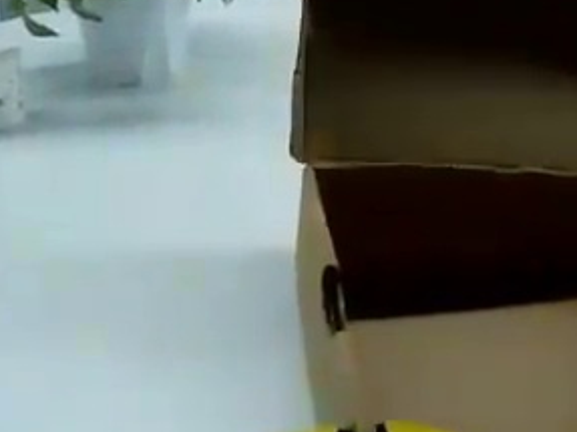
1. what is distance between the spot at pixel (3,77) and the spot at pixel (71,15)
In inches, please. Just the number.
24.1
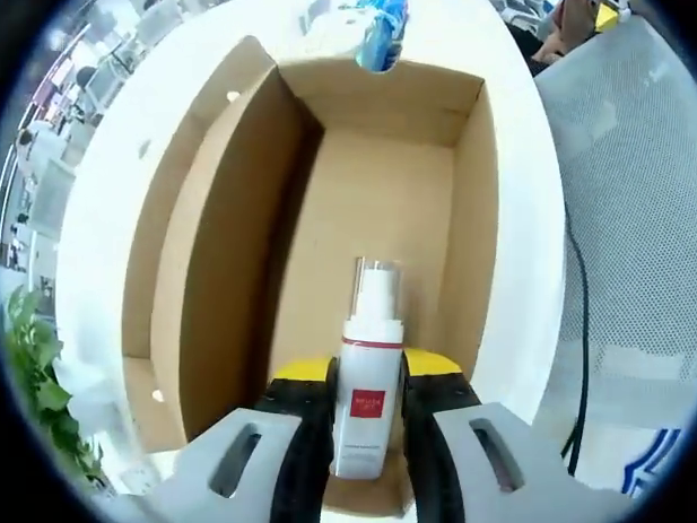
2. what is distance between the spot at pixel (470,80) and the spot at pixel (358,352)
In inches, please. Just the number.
6.9
